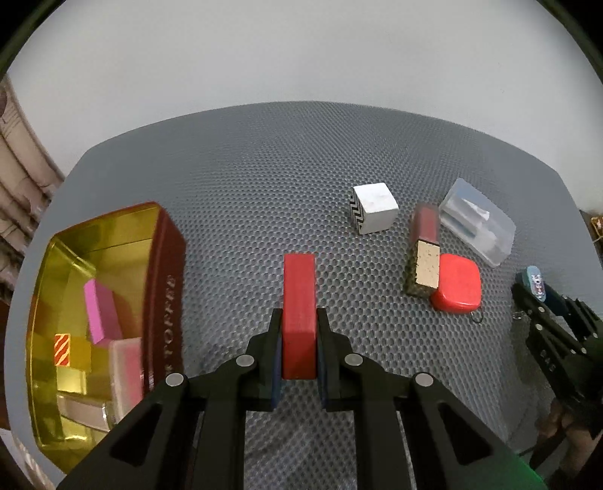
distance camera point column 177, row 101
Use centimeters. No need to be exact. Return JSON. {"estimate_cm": 29}
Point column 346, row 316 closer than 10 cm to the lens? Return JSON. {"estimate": false}
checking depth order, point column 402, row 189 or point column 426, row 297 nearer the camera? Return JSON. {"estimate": "point column 426, row 297"}
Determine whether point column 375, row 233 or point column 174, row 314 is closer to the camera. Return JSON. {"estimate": "point column 174, row 314"}
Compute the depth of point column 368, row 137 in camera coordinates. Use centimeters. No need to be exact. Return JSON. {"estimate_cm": 27}
